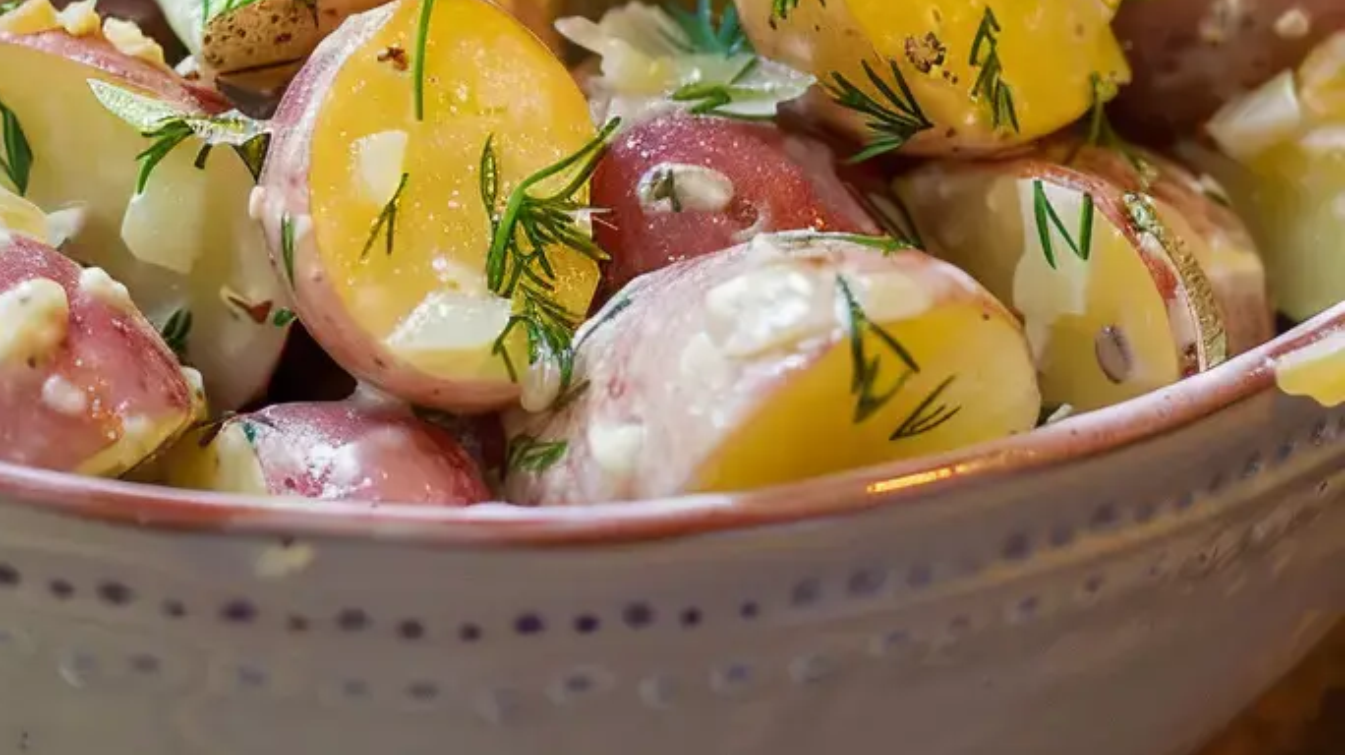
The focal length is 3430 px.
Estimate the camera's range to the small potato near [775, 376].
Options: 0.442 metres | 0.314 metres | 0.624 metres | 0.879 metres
0.314 metres
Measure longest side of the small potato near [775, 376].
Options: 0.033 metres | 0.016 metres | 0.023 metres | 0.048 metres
0.048 metres
